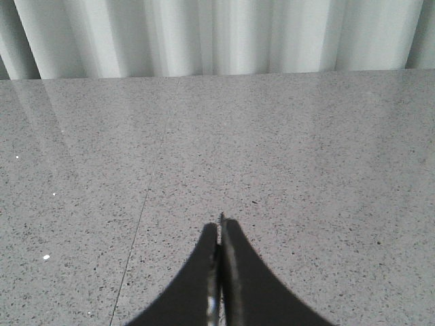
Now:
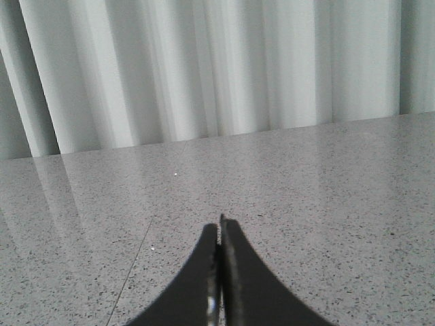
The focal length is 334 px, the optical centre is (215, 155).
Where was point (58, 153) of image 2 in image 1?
[38, 77]
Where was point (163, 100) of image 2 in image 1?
[155, 28]
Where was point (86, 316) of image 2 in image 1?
[89, 315]
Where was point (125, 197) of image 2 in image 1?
[117, 159]
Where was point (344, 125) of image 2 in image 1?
[348, 76]
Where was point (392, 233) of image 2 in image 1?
[379, 242]
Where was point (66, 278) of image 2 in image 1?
[65, 265]
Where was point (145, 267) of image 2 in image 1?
[142, 259]
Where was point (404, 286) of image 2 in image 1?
[381, 310]
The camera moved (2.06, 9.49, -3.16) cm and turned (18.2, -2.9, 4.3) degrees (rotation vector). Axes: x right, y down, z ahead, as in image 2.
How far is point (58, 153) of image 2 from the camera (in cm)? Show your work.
Same point in image 1: (38, 77)
Lens distortion: small
Corrected for the turn = (38, 77) rotated by (-18.2, 2.9, -4.3) degrees = (61, 197)
Shift in y = 197 - 153 = 44 px
Pixels from centre = 197 - 155 = 42 px
Depth = (focal length * move down - pixels from centre * move ahead) / shift = (334 * 9.49 - 42 * (-3.16)) / 44 = (3169.66 - (-132.72)) / 44 = 3302.38 / 44 = 75.1 cm
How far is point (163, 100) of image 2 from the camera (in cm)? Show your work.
Same point in image 1: (155, 28)
Lens distortion: small
Corrected for the turn = (155, 28) rotated by (-18.2, 2.9, -4.3) degrees = (171, 144)
Shift in y = 144 - 100 = 44 px
Pixels from centre = 144 - 155 = -11 px
Depth = (focal length * move down - pixels from centre * move ahead) / shift = (334 * 9.49 - (-11) * (-3.16)) / 44 = (3169.66 - 34.76) / 44 = 3134.9 / 44 = 71.2 cm
